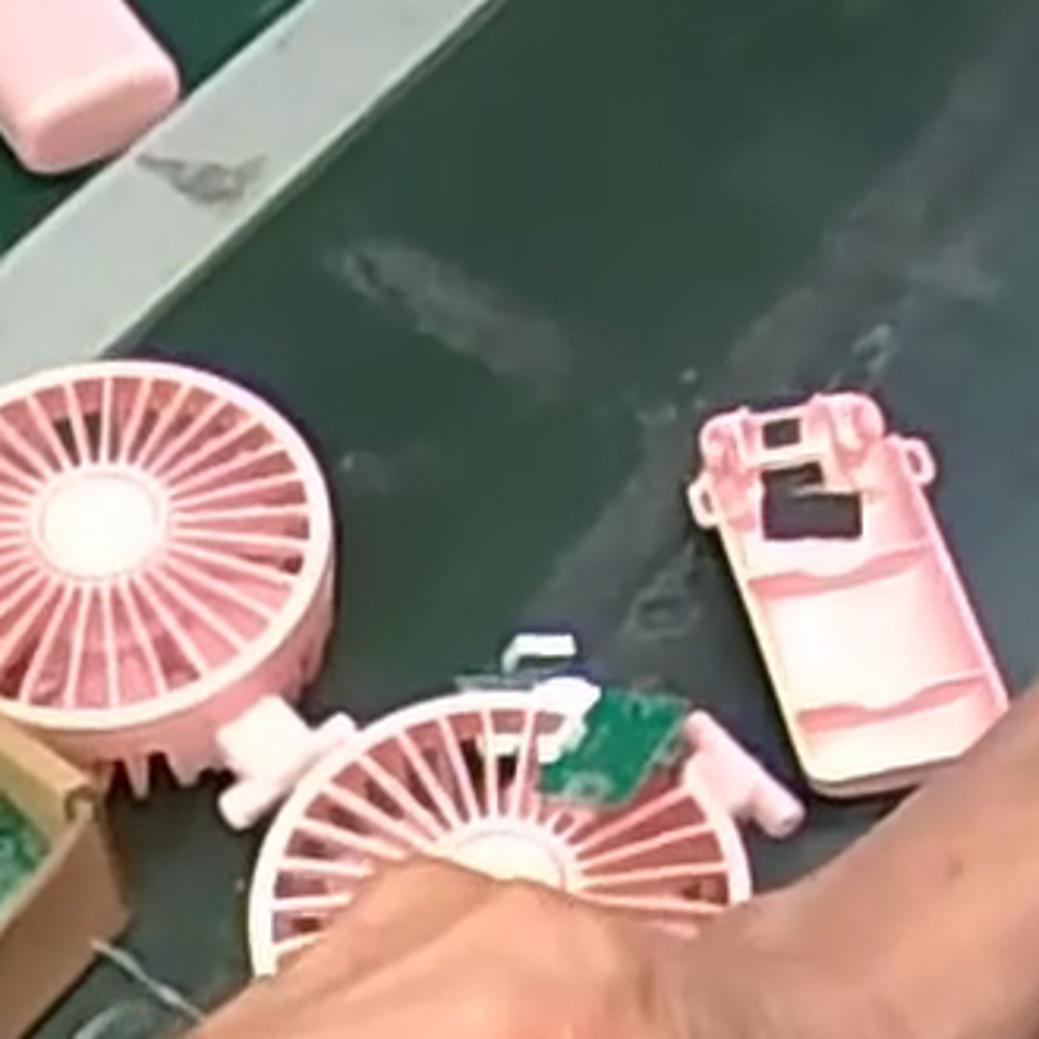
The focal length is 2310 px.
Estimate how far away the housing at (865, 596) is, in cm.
50.2
